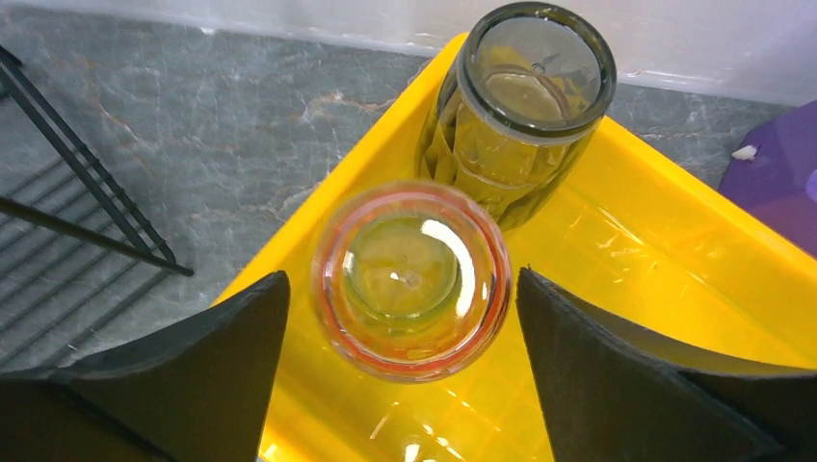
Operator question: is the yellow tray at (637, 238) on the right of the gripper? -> Yep
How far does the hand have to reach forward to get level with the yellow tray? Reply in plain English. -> Roughly 0.092 m ahead of the tips.
